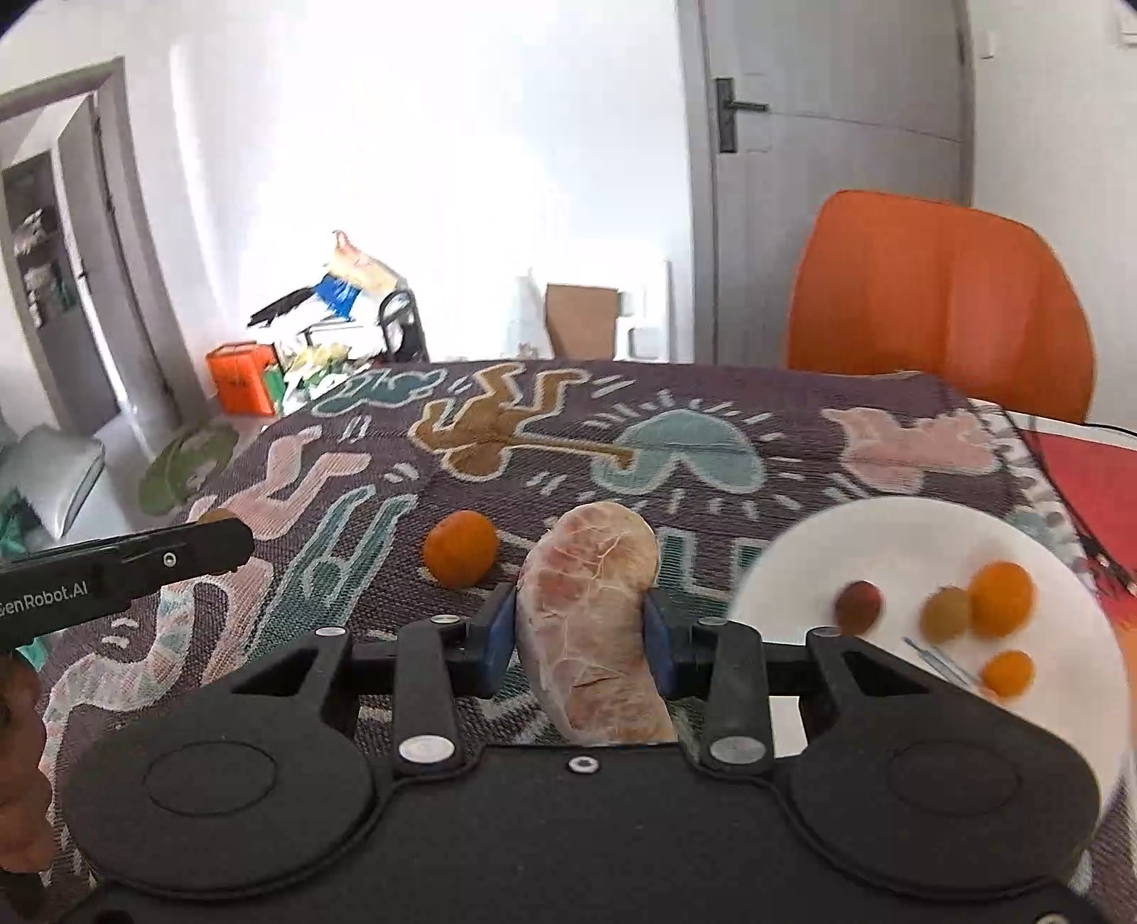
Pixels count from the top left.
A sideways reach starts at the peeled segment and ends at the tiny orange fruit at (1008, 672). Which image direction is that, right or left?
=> right
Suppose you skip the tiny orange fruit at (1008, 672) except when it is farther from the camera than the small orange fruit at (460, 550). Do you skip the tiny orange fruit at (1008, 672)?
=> yes
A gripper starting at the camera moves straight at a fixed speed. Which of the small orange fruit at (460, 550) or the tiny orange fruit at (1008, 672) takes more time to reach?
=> the small orange fruit
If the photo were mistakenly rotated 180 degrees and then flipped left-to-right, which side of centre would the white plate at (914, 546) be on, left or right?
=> right
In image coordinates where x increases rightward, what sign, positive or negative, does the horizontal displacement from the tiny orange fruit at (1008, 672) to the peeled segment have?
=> negative
